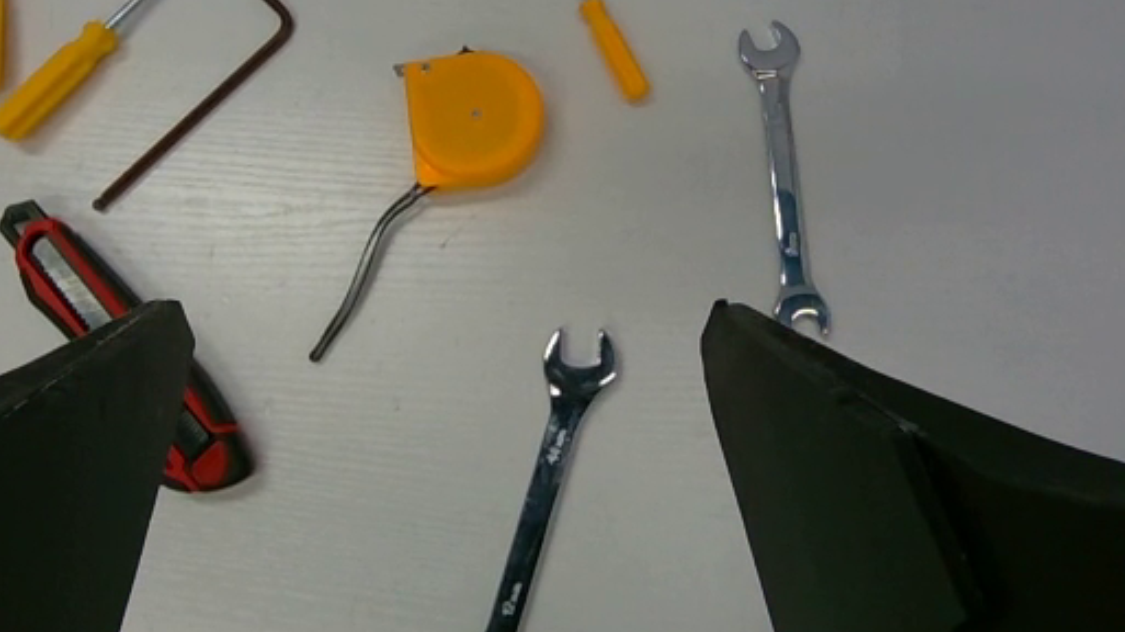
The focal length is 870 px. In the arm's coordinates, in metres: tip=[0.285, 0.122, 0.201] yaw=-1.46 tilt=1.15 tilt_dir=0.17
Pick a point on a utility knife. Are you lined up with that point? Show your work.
Utility knife: at (77, 281)
Where the gripper would land if lowered straight down: (513, 398)
Error right in the picture ~ -0.180 m
Error up in the picture ~ 0.047 m
Picture right, in the arm's axes = (cos(yaw), sin(yaw)) = (cos(-1.46), sin(-1.46)) = (0.111, -0.994)
Picture up, in the arm's axes = (-sin(yaw), cos(yaw)) = (0.994, 0.111)
Move = error right * picture right + error up * picture up = -0.180 * (0.111, -0.994) + 0.047 * (0.994, 0.111) = (0.027, 0.184) m
New position = tip + move = (0.285, 0.122) + (0.027, 0.184) = (0.312, 0.306) m
Length of the move = sqrt(0.027**2 + 0.184**2) = 0.186 m
Lined up (within 0.02 m)? 0.186 >= 0.02, so no
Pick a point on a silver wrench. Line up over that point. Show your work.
Silver wrench: at (540, 521)
Where the gripper would land if lowered straight down: (513, 398)
Error right in the picture ~ 0.010 m
Error up in the picture ~ -0.046 m
Picture right, in the arm's axes = (cos(yaw), sin(yaw)) = (cos(-1.46), sin(-1.46)) = (0.111, -0.994)
Picture up, in the arm's axes = (-sin(yaw), cos(yaw)) = (0.994, 0.111)
Move = error right * picture right + error up * picture up = 0.010 * (0.111, -0.994) + (-0.046) * (0.994, 0.111) = (-0.045, -0.015) m
New position = tip + move = (0.285, 0.122) + (-0.045, -0.015) = (0.240, 0.107) m
Length of the move = sqrt((-0.045)**2 + (-0.015)**2) = 0.047 m
Lined up to begin with (within 0.02 m)? 0.047 >= 0.02, so no
